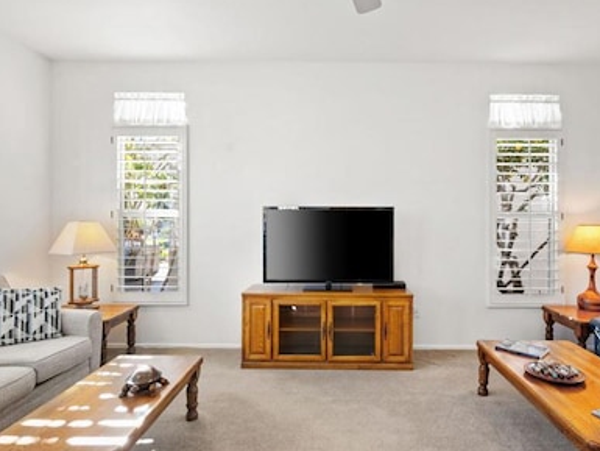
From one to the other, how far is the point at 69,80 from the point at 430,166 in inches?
145

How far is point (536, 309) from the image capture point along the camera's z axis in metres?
4.71

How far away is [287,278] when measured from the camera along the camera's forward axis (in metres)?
4.55

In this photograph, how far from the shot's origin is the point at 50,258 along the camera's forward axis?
5085 millimetres

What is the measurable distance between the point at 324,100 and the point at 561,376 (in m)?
3.34

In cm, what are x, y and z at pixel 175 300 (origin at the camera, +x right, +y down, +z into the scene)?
(-122, 75, 493)

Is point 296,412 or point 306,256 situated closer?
point 296,412

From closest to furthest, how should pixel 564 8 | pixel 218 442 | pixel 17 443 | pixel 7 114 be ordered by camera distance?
pixel 17 443, pixel 218 442, pixel 564 8, pixel 7 114

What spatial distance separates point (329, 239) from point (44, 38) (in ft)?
9.85

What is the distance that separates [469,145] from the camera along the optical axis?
15.7 feet

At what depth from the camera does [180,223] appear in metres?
4.93

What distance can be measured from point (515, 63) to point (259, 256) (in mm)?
3155

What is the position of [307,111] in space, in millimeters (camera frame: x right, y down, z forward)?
(91, -1118, 4909)

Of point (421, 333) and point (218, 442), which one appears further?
point (421, 333)

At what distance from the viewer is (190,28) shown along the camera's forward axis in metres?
4.12

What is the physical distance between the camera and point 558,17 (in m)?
3.67

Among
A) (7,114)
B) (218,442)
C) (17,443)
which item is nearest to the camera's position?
(17,443)

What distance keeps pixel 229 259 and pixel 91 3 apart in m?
2.42

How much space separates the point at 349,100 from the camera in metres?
4.88

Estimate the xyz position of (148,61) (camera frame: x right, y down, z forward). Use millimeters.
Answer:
(-1466, -1597, 5012)

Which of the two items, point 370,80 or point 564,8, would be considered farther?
point 370,80

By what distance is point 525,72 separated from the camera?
15.7 feet

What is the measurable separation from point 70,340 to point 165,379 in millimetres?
1160
